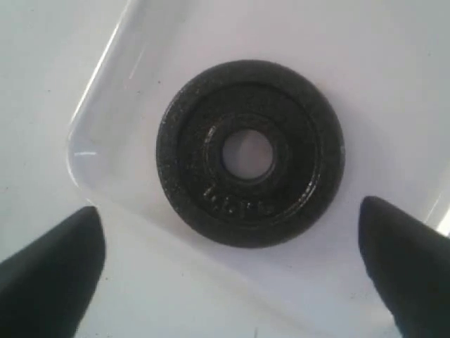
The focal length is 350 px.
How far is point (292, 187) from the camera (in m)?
0.166
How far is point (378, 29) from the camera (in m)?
0.177
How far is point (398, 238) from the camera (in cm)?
8.8
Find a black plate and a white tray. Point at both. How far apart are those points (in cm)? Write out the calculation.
Black plate: pixel (251, 151), depth: about 17.6 cm
White tray: pixel (99, 92), depth: about 18.5 cm
Gap in the image plane: about 8.6 cm
Depth gap = 18.5 - 17.6 = 0.9 cm
Total distance = sqrt(gap in the image plane^2 + depth gap^2) = sqrt(8.6^2 + 0.9^2) = 8.6 cm
